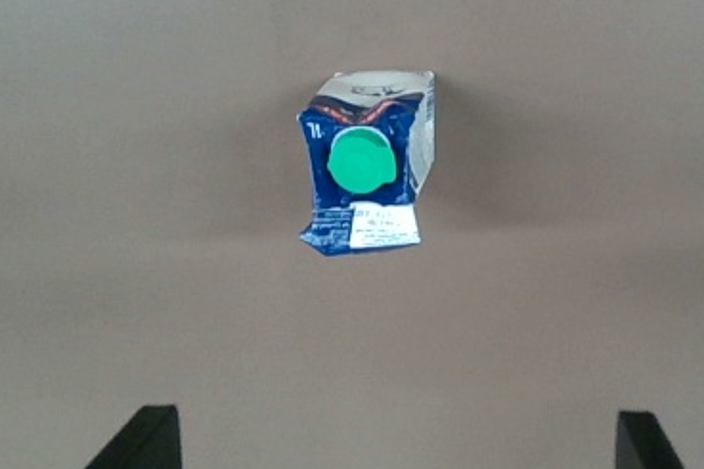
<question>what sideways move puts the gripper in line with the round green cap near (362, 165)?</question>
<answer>Close to 3.3 centimeters to the left.</answer>
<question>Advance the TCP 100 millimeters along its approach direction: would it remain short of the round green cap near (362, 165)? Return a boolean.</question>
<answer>true</answer>
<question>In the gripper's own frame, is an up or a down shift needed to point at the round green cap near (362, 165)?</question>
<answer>Move the gripper up.</answer>
